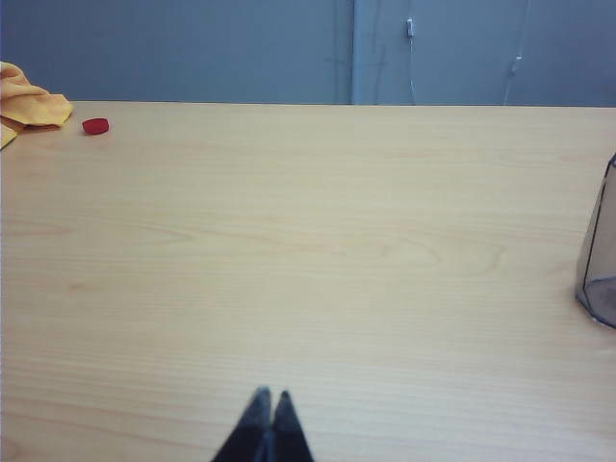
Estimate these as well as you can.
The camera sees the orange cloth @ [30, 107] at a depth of 25 in.
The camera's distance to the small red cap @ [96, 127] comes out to 24 in.
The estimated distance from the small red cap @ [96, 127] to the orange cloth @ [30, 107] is 4 in.
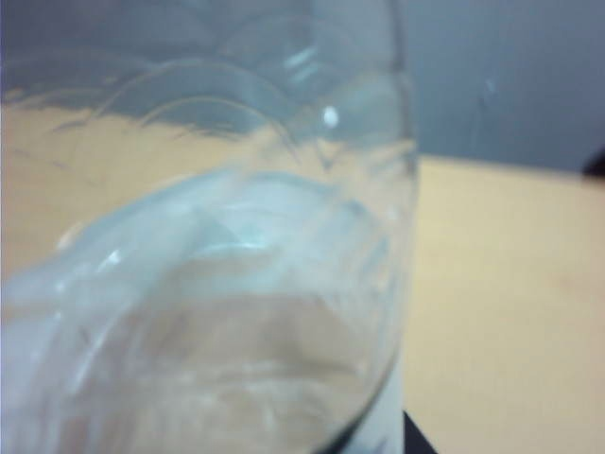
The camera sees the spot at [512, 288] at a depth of 12 in.
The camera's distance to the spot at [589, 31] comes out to 53 in.
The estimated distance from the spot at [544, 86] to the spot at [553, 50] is 4 in.
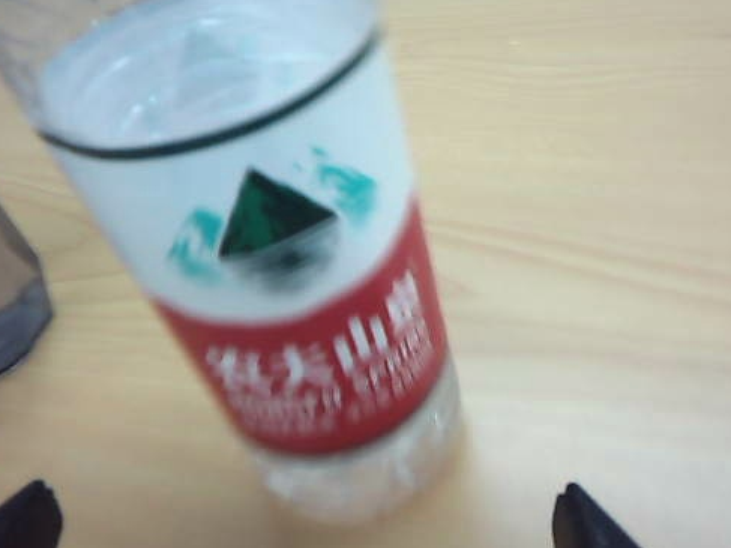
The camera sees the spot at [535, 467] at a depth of 8 in.
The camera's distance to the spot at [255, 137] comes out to 4 in.
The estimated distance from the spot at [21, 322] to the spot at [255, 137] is 8 in.
